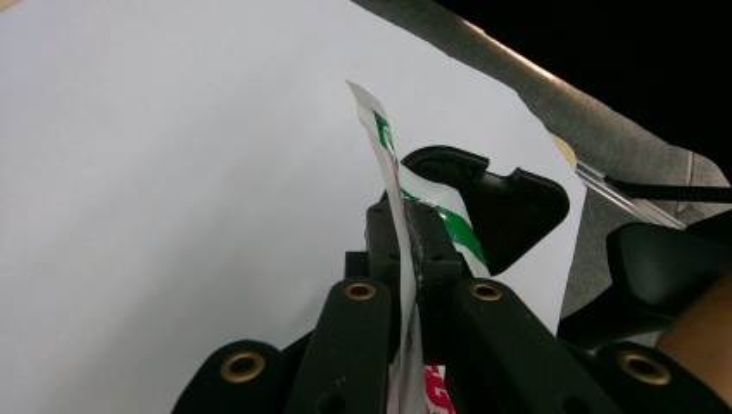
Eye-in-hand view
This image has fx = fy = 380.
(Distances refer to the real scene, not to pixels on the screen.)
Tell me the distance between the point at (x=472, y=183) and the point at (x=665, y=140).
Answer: distance from the point at (x=472, y=183) to the point at (x=665, y=140) is roughly 147.1 centimeters
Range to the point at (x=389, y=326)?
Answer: Relative to the camera, the point at (x=389, y=326) sits at a depth of 6.2 centimeters.
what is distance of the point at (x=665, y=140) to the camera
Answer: Relative to the camera, the point at (x=665, y=140) sits at a depth of 123.4 centimeters.
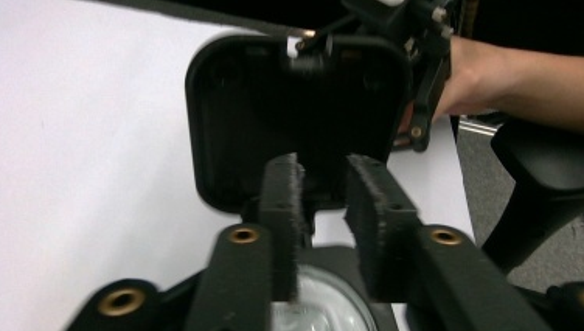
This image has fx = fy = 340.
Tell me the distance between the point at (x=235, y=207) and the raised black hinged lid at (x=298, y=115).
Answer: distance from the point at (x=235, y=207) to the raised black hinged lid at (x=298, y=115) is roughly 4.0 centimeters
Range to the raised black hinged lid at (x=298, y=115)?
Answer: Relative to the camera, the raised black hinged lid at (x=298, y=115) sits at a depth of 11.5 centimeters.
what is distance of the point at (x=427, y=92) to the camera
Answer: Relative to the camera, the point at (x=427, y=92) sits at a depth of 19.0 centimeters.
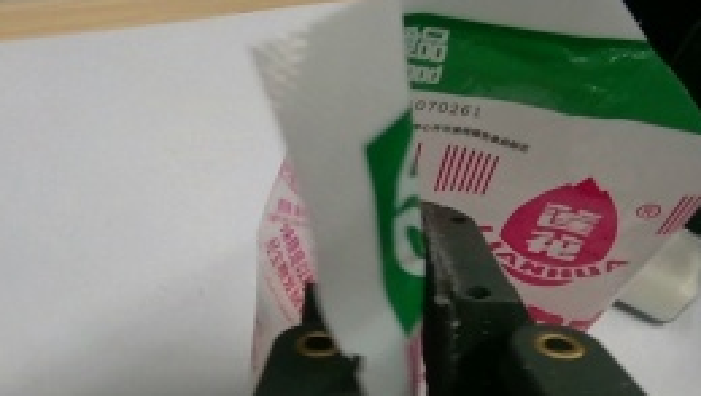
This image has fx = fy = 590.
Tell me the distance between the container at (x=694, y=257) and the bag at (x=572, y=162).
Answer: distance from the container at (x=694, y=257) to the bag at (x=572, y=162) is roughly 25.1 centimeters
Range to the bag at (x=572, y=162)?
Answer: Relative to the camera, the bag at (x=572, y=162) sits at a depth of 12.7 centimeters.
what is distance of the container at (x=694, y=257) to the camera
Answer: Relative to the camera, the container at (x=694, y=257) sits at a depth of 32.7 centimeters.
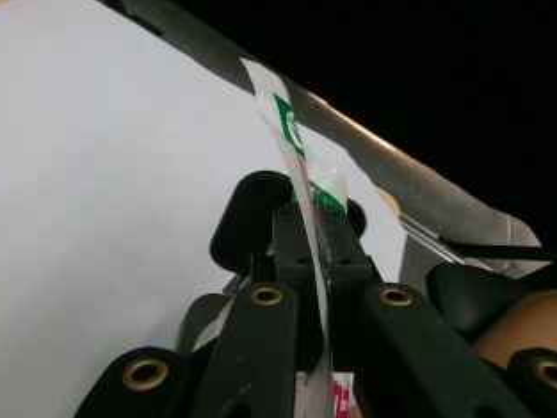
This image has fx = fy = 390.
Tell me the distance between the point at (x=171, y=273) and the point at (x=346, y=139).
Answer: distance from the point at (x=171, y=273) to the point at (x=346, y=139) is roughly 134.6 centimeters
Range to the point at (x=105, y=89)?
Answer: Relative to the camera, the point at (x=105, y=89) sits at a depth of 39.0 centimeters.
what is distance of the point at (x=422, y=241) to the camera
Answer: Relative to the camera, the point at (x=422, y=241) sits at a depth of 140.8 centimeters.
